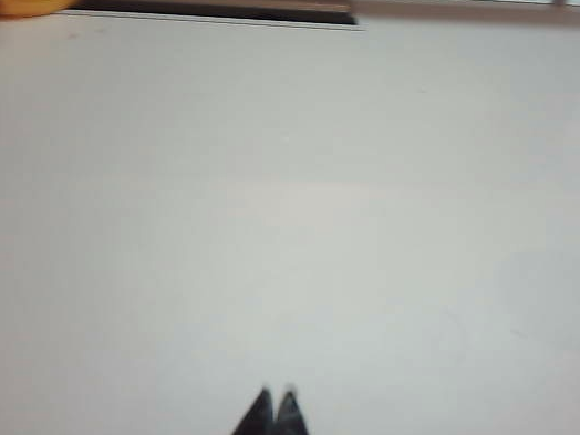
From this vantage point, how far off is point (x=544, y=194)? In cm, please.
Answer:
35.2 centimeters.
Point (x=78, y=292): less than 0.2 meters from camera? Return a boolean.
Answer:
False
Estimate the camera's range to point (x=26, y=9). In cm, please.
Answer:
59.1 centimeters.
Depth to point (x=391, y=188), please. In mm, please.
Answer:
354 millimeters.
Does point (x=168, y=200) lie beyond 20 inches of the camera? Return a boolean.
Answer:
False
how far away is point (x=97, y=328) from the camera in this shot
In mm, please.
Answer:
256 millimeters.
